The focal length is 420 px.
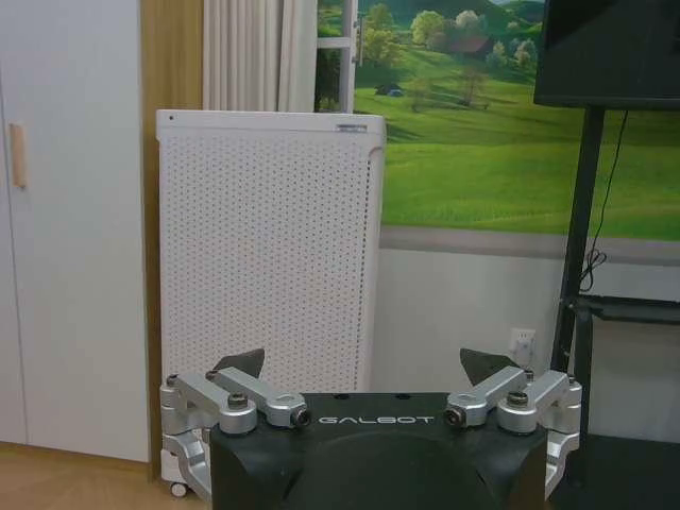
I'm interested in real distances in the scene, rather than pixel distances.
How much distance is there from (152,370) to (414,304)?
894mm

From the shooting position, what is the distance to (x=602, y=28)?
3.545 feet

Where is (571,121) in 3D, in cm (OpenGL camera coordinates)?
(75.5, 46.3, -136.3)

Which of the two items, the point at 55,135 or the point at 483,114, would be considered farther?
the point at 483,114

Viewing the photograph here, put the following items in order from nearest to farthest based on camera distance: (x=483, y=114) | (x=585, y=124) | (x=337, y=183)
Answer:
1. (x=337, y=183)
2. (x=585, y=124)
3. (x=483, y=114)

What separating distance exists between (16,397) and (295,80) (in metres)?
1.29

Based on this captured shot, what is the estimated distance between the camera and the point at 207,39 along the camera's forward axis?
4.391ft

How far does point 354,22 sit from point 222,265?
963 millimetres

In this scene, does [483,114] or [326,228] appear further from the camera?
[483,114]

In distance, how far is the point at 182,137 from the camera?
1.02 m

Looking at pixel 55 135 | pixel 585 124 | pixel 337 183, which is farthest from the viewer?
pixel 585 124

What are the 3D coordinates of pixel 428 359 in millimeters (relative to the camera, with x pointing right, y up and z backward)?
(326, -365, -1564)

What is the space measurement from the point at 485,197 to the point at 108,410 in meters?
1.36

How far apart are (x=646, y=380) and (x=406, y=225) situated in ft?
3.28

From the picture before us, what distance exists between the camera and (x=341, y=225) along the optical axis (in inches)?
39.39

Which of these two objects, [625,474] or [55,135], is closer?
[55,135]

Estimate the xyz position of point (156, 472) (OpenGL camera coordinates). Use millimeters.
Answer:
(-556, -633, -1252)

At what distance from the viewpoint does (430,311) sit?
153.4 cm

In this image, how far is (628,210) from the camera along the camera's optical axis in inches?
54.26

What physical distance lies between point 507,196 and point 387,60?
621 mm

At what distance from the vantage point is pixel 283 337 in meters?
1.07

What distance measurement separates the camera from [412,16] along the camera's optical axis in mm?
1388

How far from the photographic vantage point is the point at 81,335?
3.888 feet
